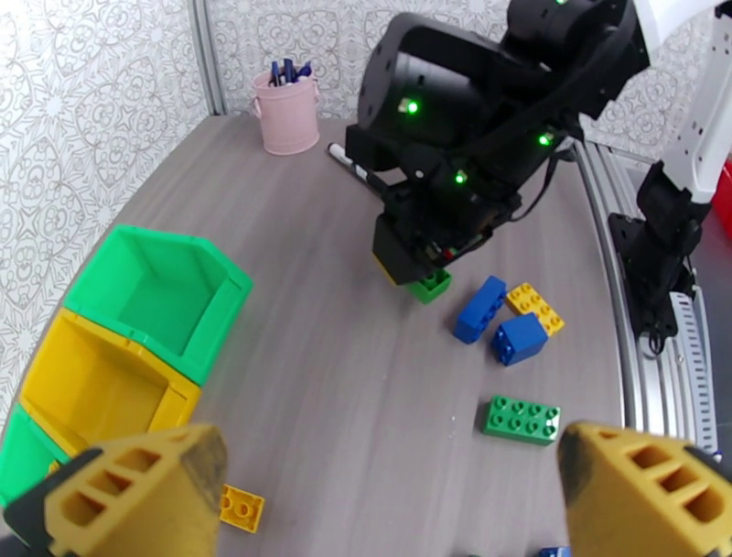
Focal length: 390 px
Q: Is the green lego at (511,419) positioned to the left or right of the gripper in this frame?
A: right
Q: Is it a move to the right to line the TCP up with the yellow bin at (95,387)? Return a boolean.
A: false
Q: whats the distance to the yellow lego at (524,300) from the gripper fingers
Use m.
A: 0.315 m
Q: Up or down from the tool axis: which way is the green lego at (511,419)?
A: down
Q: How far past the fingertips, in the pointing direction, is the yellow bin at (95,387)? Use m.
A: 0.150 m
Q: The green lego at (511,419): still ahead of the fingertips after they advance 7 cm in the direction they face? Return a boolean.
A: true
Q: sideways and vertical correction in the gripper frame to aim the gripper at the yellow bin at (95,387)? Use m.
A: left by 0.311 m, down by 0.169 m
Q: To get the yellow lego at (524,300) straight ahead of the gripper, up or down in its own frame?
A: down
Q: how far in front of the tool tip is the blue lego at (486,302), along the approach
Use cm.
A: 23.2 cm
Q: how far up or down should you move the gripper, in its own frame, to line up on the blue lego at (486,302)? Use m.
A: down by 0.103 m
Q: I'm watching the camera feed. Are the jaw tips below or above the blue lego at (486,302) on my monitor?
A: below
